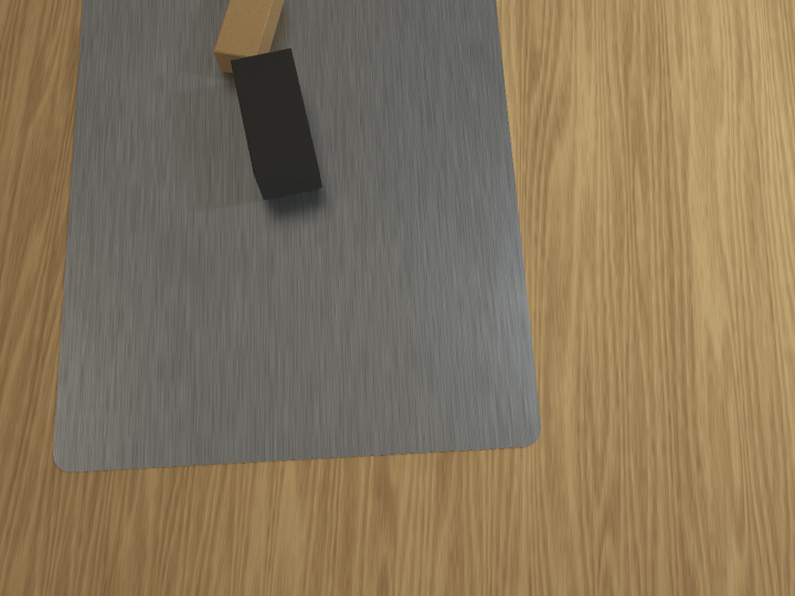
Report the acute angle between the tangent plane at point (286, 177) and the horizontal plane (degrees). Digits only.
90
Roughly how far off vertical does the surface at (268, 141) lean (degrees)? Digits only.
90
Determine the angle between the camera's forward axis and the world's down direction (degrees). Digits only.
16
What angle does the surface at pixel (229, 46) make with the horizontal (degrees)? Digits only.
1
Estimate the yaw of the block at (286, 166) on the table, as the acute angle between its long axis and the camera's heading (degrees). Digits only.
15
